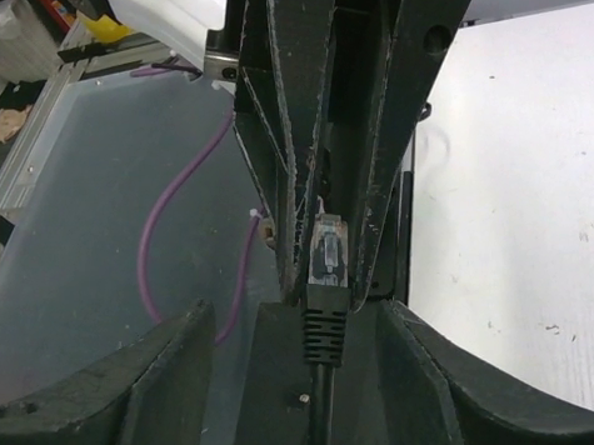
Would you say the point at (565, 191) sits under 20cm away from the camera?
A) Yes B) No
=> B
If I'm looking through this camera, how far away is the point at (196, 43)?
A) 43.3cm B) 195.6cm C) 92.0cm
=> A
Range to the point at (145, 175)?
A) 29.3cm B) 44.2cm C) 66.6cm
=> C
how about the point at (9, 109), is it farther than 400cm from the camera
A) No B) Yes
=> A
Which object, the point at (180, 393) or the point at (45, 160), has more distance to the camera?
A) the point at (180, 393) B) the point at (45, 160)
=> B
